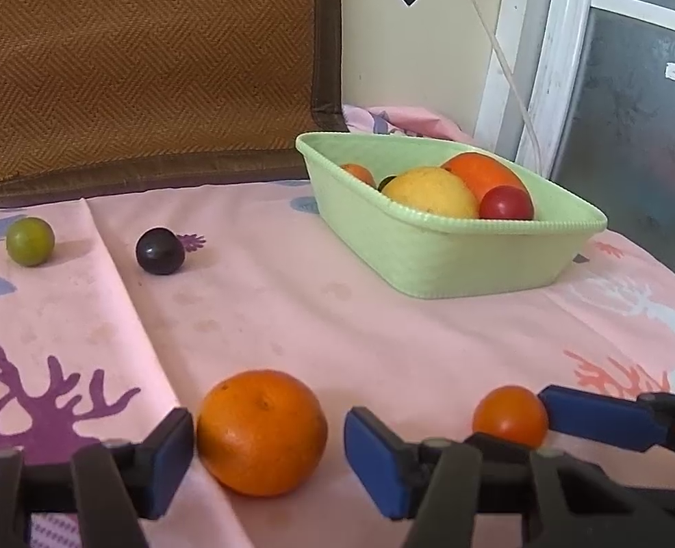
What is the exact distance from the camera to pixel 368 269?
0.945 ft

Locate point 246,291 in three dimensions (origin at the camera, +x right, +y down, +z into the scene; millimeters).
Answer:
(-45, 8, 248)

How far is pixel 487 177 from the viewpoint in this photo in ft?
0.973

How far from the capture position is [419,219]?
0.230 m

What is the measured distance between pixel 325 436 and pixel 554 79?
0.569 m

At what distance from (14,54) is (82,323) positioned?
287mm

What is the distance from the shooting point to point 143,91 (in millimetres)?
408

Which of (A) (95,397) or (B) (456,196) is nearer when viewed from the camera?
(A) (95,397)

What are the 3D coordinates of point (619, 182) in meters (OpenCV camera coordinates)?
(0.331, -0.109, 0.525)

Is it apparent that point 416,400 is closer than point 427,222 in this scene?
Yes

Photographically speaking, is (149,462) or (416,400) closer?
(149,462)

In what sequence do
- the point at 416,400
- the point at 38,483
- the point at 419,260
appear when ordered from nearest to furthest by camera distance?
1. the point at 38,483
2. the point at 416,400
3. the point at 419,260

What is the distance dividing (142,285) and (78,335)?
49mm

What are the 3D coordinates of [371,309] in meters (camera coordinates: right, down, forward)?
(0.017, 0.017, 0.250)

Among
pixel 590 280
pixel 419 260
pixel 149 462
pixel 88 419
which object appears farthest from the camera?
pixel 590 280

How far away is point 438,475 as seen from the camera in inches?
3.42

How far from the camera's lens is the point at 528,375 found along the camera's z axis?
22.5 centimetres

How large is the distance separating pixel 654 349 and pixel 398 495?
24.9 cm

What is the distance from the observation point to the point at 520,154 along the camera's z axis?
0.644 meters

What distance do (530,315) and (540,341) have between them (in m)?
0.024

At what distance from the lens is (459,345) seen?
0.774 feet

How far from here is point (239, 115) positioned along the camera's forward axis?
46.5cm

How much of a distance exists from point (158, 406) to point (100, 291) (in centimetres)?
8.5
